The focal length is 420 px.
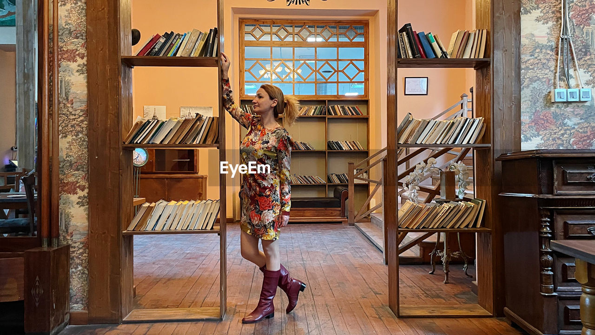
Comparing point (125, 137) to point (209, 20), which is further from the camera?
point (209, 20)

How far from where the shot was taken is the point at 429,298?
317 centimetres

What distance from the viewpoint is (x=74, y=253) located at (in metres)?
2.68

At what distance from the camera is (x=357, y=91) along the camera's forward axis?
26.6ft

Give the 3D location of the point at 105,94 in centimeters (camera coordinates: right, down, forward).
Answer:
(-122, -47, 267)

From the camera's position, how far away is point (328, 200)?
24.7 ft

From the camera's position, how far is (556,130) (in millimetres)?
2863

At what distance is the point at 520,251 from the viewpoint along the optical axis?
2.48 meters

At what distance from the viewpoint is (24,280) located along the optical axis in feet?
7.84

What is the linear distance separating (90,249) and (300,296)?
60.1 inches

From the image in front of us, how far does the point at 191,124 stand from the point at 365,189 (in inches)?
223

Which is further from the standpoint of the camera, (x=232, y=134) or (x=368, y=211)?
(x=232, y=134)

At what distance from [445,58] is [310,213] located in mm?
4980

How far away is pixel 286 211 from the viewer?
272 centimetres

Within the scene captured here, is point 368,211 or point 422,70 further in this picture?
point 422,70

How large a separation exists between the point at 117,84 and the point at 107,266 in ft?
3.80

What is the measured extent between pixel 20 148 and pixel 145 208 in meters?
0.88

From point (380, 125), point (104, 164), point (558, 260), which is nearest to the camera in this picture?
point (558, 260)

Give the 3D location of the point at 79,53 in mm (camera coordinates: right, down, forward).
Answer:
(-1390, -724, 2678)

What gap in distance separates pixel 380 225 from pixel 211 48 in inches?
158

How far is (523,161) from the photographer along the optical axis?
2.46 metres

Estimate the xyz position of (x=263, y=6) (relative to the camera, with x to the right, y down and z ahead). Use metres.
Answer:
(-0.59, -2.80, 7.34)

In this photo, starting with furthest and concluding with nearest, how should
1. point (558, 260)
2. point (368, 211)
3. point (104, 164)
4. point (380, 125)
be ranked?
point (380, 125)
point (368, 211)
point (104, 164)
point (558, 260)
